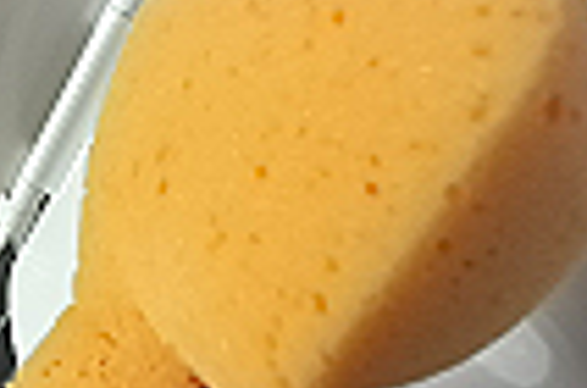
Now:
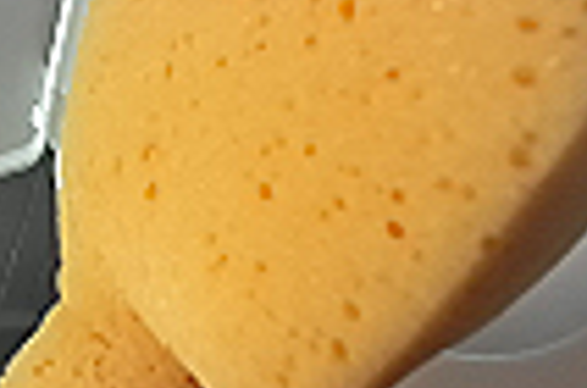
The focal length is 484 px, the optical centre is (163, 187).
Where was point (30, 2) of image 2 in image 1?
[28, 72]
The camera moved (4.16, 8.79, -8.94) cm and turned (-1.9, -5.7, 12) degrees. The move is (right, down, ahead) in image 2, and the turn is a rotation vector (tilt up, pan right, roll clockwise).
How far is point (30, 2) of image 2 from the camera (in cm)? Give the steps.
In image 1: (28, 72)
Lens distortion: small
Corrected for the turn = (28, 72) rotated by (1.9, 5.7, -12) degrees = (55, 83)
Shift in y = 83 - 2 = 81 px
Pixels from centre = 83 - 187 = -104 px
Depth = (focal length · move down - pixels from centre · move ahead) / shift = (484 · 8.79 - (-104) · (-8.94)) / 81 = (4254.36 - 929.76) / 81 = 3324.6 / 81 = 41.0 cm
